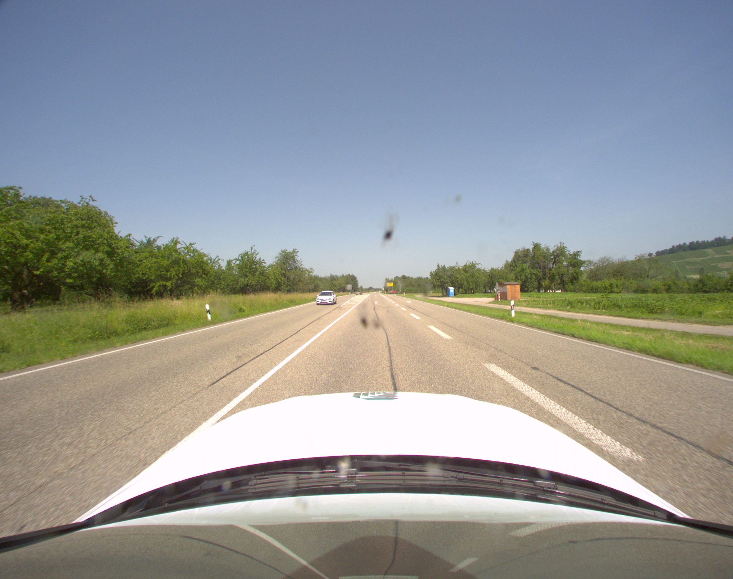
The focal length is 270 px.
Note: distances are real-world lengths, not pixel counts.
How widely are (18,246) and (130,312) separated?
7262 mm

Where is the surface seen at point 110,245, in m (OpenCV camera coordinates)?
(-14.45, -2.30, 15.20)

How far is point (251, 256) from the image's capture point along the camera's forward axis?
130 ft

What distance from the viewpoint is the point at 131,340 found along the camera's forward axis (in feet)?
27.7

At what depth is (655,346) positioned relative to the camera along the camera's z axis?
6206mm

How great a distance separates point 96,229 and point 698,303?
3389cm

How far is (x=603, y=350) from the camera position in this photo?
21.4 feet

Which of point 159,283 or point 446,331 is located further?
point 159,283

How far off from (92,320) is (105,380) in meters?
7.93

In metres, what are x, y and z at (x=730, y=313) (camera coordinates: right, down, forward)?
(16.55, 1.17, 12.63)

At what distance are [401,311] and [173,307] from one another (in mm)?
13554

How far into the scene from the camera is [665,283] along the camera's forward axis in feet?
185

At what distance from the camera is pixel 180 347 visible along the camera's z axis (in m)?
7.49

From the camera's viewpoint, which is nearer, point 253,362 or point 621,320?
point 253,362

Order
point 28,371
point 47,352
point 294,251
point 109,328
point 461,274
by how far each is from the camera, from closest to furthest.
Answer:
1. point 28,371
2. point 47,352
3. point 109,328
4. point 294,251
5. point 461,274

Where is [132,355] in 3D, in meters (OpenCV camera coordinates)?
(-5.88, 1.64, 6.76)

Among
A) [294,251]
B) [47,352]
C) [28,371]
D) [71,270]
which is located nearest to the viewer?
[28,371]

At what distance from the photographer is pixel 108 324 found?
1028 centimetres

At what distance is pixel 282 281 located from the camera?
57.4 m

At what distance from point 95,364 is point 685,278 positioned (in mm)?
79275

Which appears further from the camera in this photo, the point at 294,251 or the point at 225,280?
the point at 294,251

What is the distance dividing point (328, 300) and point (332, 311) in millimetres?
9314

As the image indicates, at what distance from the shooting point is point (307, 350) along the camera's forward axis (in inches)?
273
